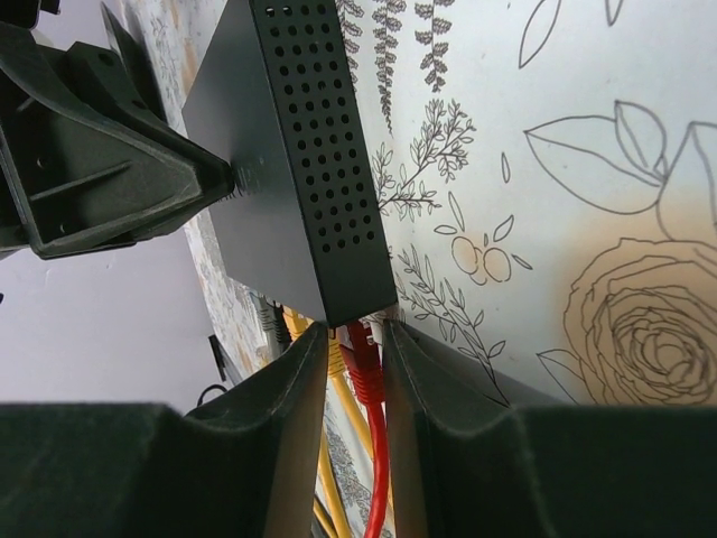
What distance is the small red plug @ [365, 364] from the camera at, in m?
It's 0.145 metres away.

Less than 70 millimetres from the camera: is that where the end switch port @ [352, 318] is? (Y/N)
N.

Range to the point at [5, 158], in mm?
I'd estimate 185 millimetres.

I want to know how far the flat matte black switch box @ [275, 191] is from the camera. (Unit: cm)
It's 14.0 centimetres away.

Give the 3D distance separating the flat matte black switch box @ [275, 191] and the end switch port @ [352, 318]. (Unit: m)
Approximately 0.047 metres.

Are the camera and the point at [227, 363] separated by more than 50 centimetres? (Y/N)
Y.

